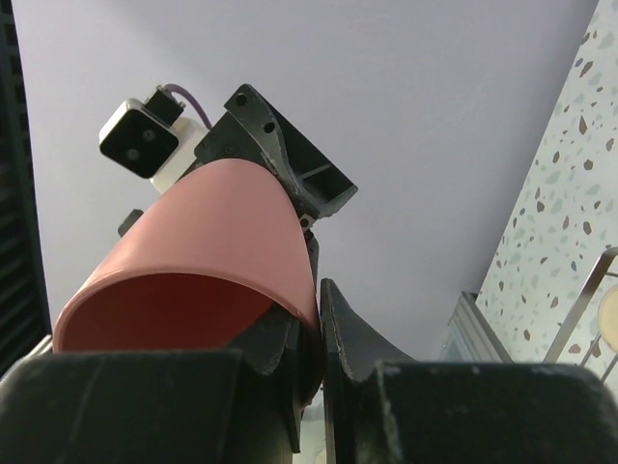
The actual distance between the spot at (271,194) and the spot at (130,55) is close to 64 cm.
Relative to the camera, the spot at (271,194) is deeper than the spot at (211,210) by 3 cm.
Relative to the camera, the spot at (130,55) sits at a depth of 64 cm.
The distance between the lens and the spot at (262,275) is 10 cm.
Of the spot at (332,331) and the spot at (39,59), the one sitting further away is the spot at (39,59).
